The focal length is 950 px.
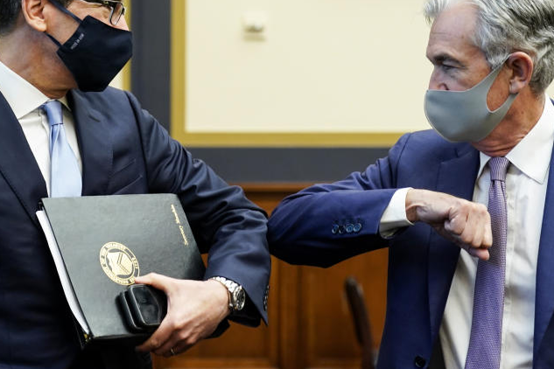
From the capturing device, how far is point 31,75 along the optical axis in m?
1.91

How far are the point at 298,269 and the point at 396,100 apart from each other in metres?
1.17

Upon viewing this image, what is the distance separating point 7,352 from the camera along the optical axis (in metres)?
1.77

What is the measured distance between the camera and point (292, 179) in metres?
5.65

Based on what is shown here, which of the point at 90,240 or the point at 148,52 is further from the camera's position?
the point at 148,52

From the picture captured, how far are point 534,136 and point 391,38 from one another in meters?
3.83

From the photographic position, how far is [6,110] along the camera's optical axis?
184cm

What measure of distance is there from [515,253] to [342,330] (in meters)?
3.73

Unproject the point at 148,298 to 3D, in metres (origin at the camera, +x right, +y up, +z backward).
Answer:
(-0.24, -0.21, -1.78)

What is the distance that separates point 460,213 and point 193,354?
3.96 m

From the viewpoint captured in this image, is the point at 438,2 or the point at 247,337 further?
the point at 247,337

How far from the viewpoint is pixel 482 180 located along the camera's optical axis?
6.55 ft

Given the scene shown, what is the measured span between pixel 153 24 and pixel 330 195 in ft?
12.7

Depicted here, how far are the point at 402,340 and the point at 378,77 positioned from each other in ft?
12.8

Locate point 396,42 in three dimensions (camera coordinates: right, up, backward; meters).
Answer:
(0.72, 0.85, -5.70)

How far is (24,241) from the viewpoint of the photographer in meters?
1.77

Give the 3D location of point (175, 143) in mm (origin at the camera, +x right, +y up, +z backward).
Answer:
(-234, 94, -2184)

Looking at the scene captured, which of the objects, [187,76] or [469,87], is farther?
[187,76]

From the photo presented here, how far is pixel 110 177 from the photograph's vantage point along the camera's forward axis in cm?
193

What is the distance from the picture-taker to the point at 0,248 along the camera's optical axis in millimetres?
1759

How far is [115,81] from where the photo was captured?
18.5 ft
